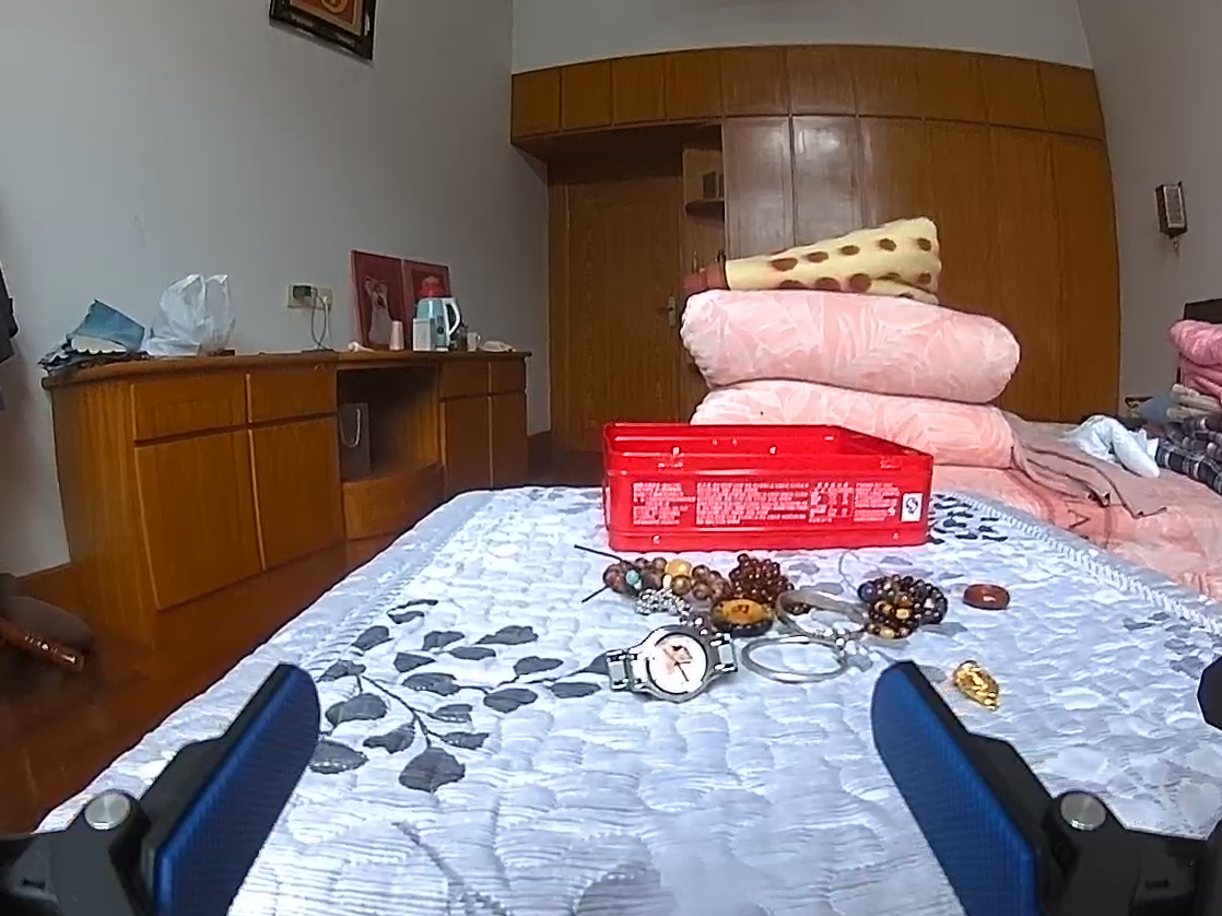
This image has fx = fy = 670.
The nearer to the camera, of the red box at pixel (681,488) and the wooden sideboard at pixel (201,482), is the red box.
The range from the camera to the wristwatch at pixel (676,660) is 26.2 centimeters.
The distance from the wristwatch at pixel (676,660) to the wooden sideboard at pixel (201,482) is 161.1 centimeters.
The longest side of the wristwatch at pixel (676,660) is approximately 5.1 centimeters.
